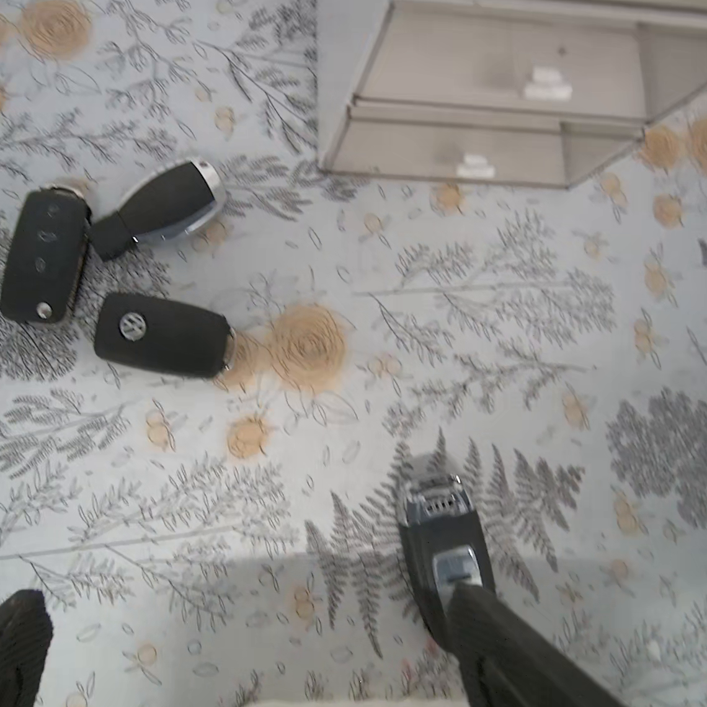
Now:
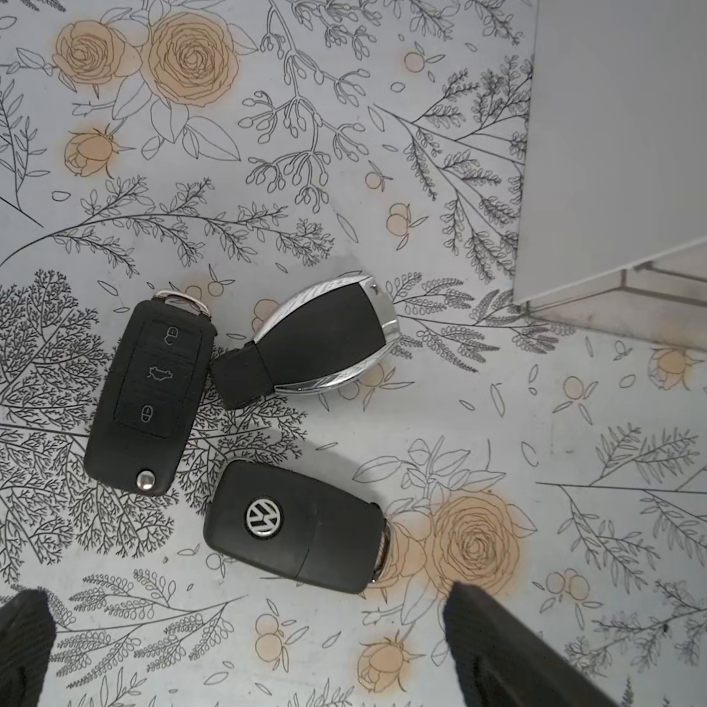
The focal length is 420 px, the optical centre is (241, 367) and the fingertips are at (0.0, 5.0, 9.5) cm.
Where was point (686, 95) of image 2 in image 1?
out of view
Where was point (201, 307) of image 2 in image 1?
[77, 194]
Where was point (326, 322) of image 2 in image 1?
[165, 187]
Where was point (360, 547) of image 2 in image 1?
[208, 341]
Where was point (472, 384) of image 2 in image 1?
[294, 229]
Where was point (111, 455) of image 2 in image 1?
[16, 297]
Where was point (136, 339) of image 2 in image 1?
[27, 214]
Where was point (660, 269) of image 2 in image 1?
[366, 99]
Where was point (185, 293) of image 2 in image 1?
[65, 186]
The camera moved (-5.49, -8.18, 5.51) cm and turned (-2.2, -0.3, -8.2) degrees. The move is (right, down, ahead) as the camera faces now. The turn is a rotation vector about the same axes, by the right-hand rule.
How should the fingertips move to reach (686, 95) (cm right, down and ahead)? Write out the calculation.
Match in image 1: out of view, so can't triangulate
Depth ≈ 12.2 cm
Right of the camera ≈ 13.0 cm
Down from the camera ≈ -7.5 cm
From the fingertips = (right, down, depth) - fingertips = (13.0, -7.5, 12.2) - (0.0, 5.0, 9.5) = (13.0, -12.5, 2.7) cm
Between the fingers? no
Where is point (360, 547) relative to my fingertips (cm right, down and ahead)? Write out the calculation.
Match in image 1: (208, 341)
Lens distortion: small
Without the rotation = (208, 341) rotated by (2.2, 0.3, 8.2) degrees = (215, 321)
Parallax in y = 321 - 547 = -226 px
Pixels from centre = 321 - 367 = -46 px
Depth = (focal length × move down - pixels from centre × move ahead) / parallax = (420 × (-8.18) - (-46) × 5.51) / (-226) = (-3435.6 - (-253.46)) / (-226) = -3182.14 / (-226) = 14.1 cm
Right of the camera ≈ 4.0 cm
Down from the camera ≈ 5.7 cm
From the fingertips = (right, down, depth) - fingertips = (4.0, 5.7, 14.1) - (0.0, 5.0, 9.5) = (4.0, 0.7, 4.6) cm
Between the fingers? no
